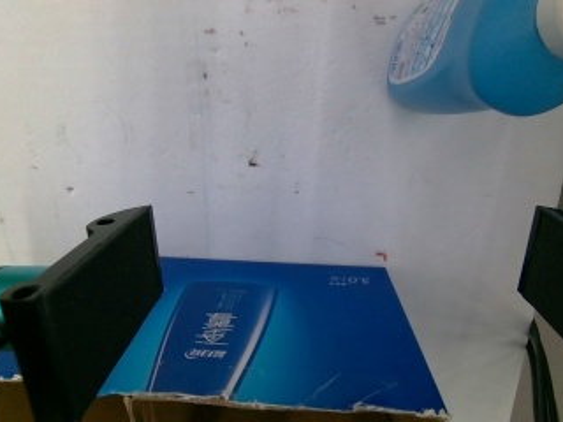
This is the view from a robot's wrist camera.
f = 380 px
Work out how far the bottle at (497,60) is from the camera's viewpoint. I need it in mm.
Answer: 132 mm
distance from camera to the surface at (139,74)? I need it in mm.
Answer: 298 mm
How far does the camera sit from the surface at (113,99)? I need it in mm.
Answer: 305 mm
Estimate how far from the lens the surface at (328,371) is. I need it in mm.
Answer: 199 mm
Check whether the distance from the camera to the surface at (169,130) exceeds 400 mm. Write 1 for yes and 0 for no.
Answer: 0
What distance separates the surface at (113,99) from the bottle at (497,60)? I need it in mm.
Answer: 272 mm
